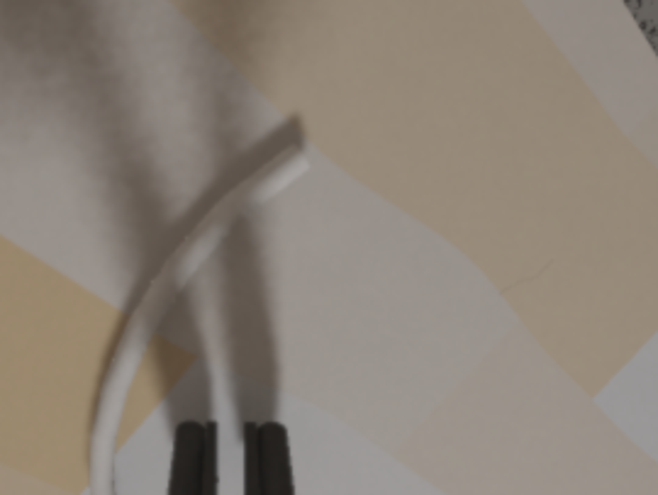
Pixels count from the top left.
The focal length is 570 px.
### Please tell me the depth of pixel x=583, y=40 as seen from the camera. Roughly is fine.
117 millimeters

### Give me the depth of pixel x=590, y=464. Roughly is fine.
157 millimeters

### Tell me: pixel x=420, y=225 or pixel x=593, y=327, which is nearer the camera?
pixel x=420, y=225

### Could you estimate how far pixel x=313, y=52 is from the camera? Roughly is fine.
97 millimeters

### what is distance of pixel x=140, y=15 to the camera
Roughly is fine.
85 millimeters

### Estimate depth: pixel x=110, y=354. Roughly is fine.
96 millimeters

